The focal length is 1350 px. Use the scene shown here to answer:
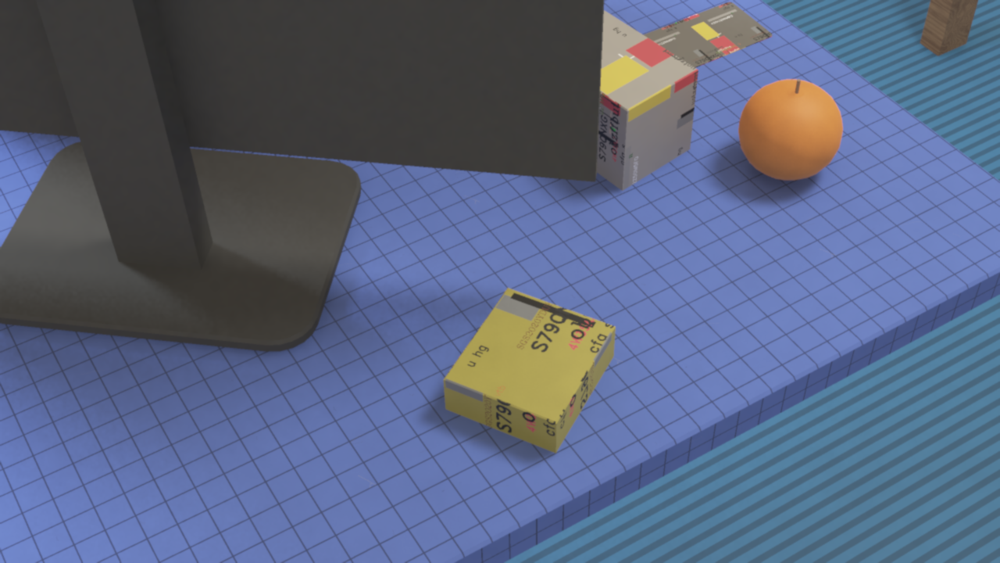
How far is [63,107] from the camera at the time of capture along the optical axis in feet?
2.66

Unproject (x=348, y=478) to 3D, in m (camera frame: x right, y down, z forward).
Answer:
(-0.085, 0.110, 0.756)

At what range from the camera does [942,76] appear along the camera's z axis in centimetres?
223.5

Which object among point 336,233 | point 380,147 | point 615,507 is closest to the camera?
point 380,147

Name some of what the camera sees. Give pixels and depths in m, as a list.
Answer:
- card (710, 34): 1.035 m

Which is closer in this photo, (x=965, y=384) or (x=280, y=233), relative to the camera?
(x=280, y=233)

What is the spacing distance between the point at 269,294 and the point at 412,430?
0.14 m

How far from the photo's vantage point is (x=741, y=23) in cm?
104.5

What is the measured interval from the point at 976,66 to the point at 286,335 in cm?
175.0

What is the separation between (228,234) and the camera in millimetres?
880

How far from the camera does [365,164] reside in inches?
37.00

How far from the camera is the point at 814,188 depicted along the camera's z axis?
914 millimetres

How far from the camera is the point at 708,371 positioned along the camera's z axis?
805 mm

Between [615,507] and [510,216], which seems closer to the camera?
[510,216]

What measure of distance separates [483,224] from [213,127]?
0.631 feet

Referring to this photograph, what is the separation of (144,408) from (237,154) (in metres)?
0.22

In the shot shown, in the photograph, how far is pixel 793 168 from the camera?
2.911 ft

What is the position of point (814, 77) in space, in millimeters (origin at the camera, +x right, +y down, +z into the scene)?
(232, -151, 998)
